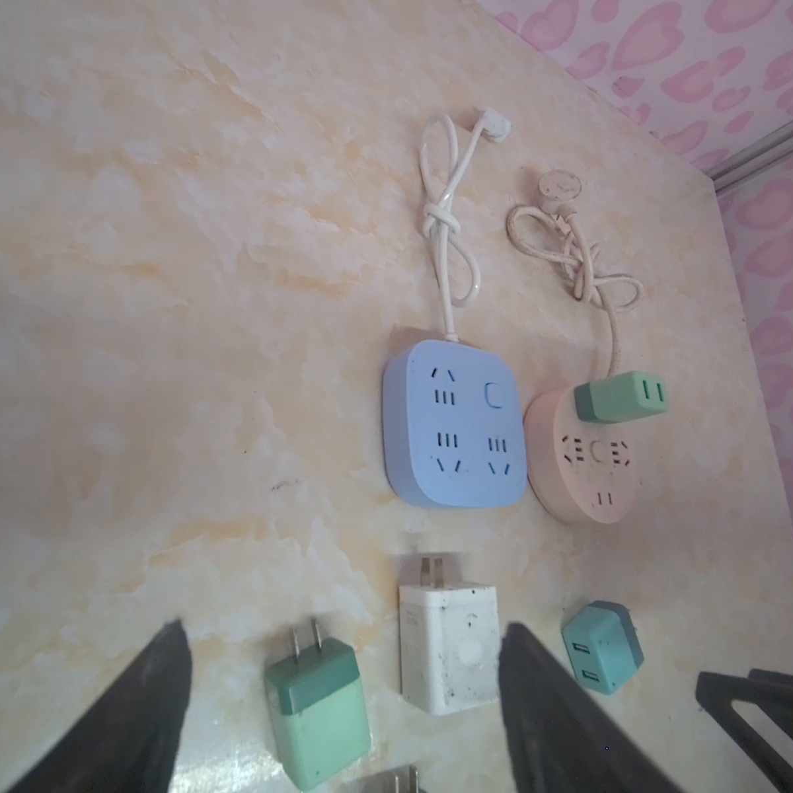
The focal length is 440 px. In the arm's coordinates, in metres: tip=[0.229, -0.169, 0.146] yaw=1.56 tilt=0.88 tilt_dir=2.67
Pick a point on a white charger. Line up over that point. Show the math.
White charger: pixel (452, 640)
Going straight down, the gripper lands at: (193, 591)
Error right in the image ≈ 0.131 m
Error up in the image ≈ -0.027 m
Image right, in the arm's axes = (cos(yaw), sin(yaw)) = (cos(1.56), sin(1.56)) = (0.011, 1.000)
Image up, in the arm's axes = (-sin(yaw), cos(yaw)) = (-1.000, 0.011)
Move = error right × image right + error up × image up = 0.131 × (0.011, 1.000) + (-0.027) × (-1.000, 0.011) = (0.028, 0.131) m
New position = tip + move = (0.229, -0.169) + (0.028, 0.131) = (0.257, -0.038) m
Length of the move = √(0.028² + 0.131²) = 0.134 m
Lined up before the move (within 0.02 m)? 0.134 ≥ 0.02, so no
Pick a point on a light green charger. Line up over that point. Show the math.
Light green charger: pixel (320, 722)
Going straight down, the gripper lands at: (193, 591)
Error right in the image ≈ 0.056 m
Error up in the image ≈ -0.053 m
Image right, in the arm's axes = (cos(yaw), sin(yaw)) = (cos(1.56), sin(1.56)) = (0.011, 1.000)
Image up, in the arm's axes = (-sin(yaw), cos(yaw)) = (-1.000, 0.011)
Move = error right × image right + error up × image up = 0.056 × (0.011, 1.000) + (-0.053) × (-1.000, 0.011) = (0.054, 0.055) m
New position = tip + move = (0.229, -0.169) + (0.054, 0.055) = (0.283, -0.114) m
Length of the move = √(0.054² + 0.055²) = 0.077 m
Lined up before the move (within 0.02 m)? 0.077 ≥ 0.02, so no
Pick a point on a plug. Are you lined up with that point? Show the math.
Plug: pixel (624, 398)
Going straight down, the gripper lands at: (193, 591)
Error right in the image ≈ 0.267 m
Error up in the image ≈ 0.109 m
Image right, in the arm's axes = (cos(yaw), sin(yaw)) = (cos(1.56), sin(1.56)) = (0.011, 1.000)
Image up, in the arm's axes = (-sin(yaw), cos(yaw)) = (-1.000, 0.011)
Move = error right × image right + error up × image up = 0.267 × (0.011, 1.000) + 0.109 × (-1.000, 0.011) = (-0.106, 0.268) m
New position = tip + move = (0.229, -0.169) + (-0.106, 0.268) = (0.123, 0.099) m
Length of the move = √((-0.106)² + 0.268²) = 0.288 m
Lined up (within 0.02 m)? 0.288 ≥ 0.02, so no
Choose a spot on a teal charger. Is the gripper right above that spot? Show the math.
Teal charger: pixel (602, 640)
Going straight down, the gripper lands at: (193, 591)
Error right in the image ≈ 0.270 m
Error up in the image ≈ -0.040 m
Image right, in the arm's axes = (cos(yaw), sin(yaw)) = (cos(1.56), sin(1.56)) = (0.011, 1.000)
Image up, in the arm's axes = (-sin(yaw), cos(yaw)) = (-1.000, 0.011)
Move = error right × image right + error up × image up = 0.270 × (0.011, 1.000) + (-0.040) × (-1.000, 0.011) = (0.043, 0.270) m
New position = tip + move = (0.229, -0.169) + (0.043, 0.270) = (0.272, 0.101) m
Length of the move = √(0.043² + 0.270²) = 0.273 m
Lined up (within 0.02 m)? 0.273 ≥ 0.02, so no
